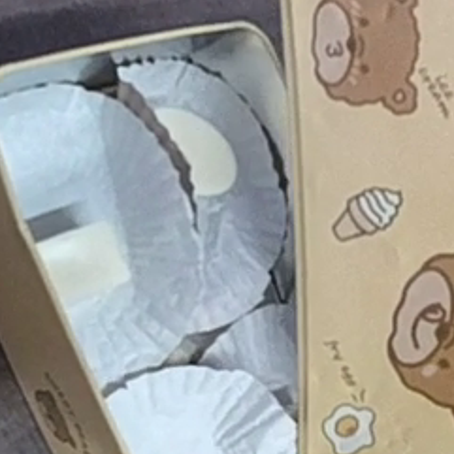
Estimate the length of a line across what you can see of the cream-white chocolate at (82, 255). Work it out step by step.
Physical size ≈ 2.1 cm
Edges: (72, 233), (101, 294)
Size in pixels = √((101 − 72)² + (294 − 233)²) = 68 px
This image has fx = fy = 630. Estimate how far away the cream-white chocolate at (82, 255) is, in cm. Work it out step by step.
Distance from the camera = focal length × physical size / size in pixels = 630 × 2.1 / 68 = 19.5 cm
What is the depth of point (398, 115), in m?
0.170
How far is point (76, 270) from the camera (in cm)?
19.0
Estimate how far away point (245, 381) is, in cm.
22.5
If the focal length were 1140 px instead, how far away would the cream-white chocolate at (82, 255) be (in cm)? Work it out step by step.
Distance from the camera = focal length × physical size / size in pixels = 1140 × 2.1 / 68 = 35.2 cm
